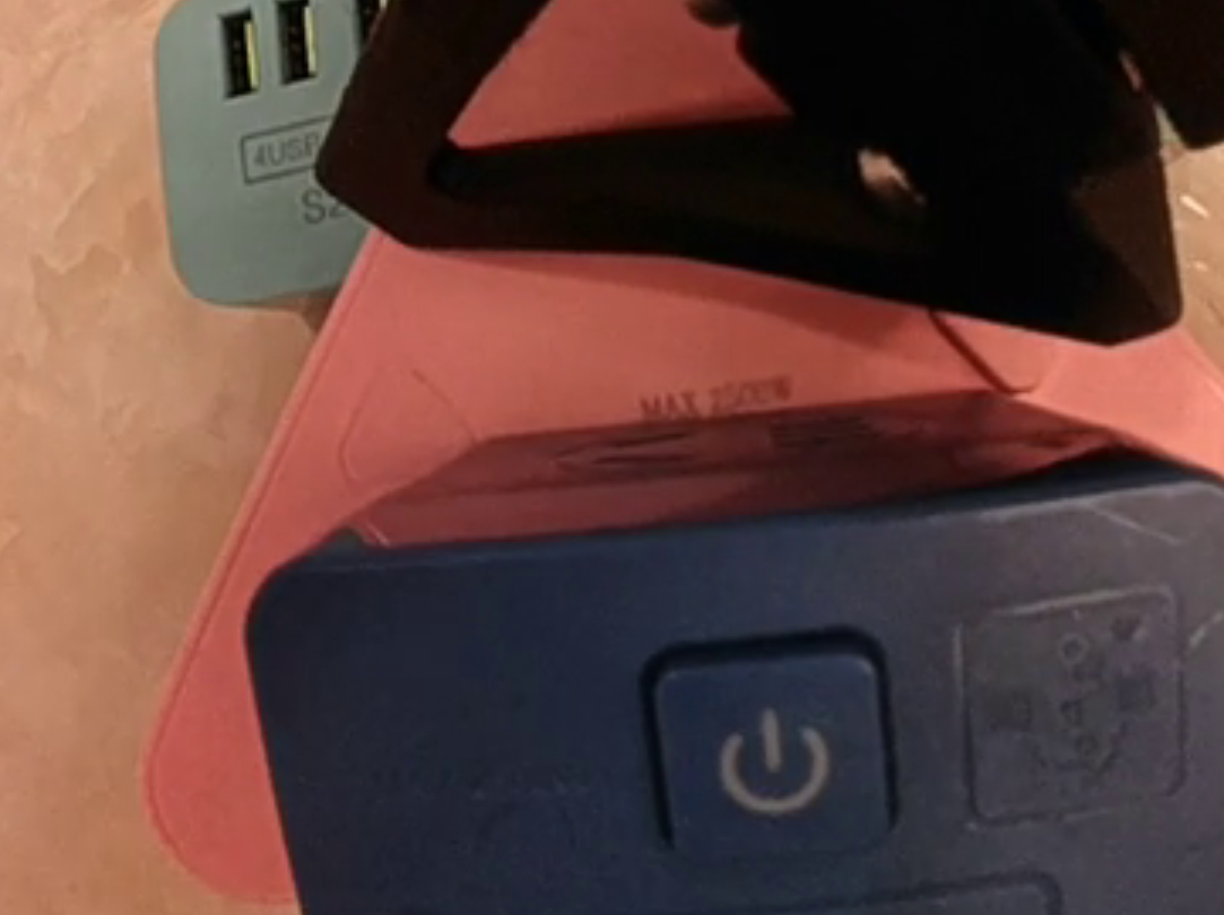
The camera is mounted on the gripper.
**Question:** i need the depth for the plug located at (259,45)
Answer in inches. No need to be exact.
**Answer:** 6 inches or so.

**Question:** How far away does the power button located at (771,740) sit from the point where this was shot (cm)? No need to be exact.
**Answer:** That's 6 centimetres.

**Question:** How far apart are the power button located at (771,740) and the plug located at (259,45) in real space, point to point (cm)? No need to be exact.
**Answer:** Somewhere around 14 centimetres.

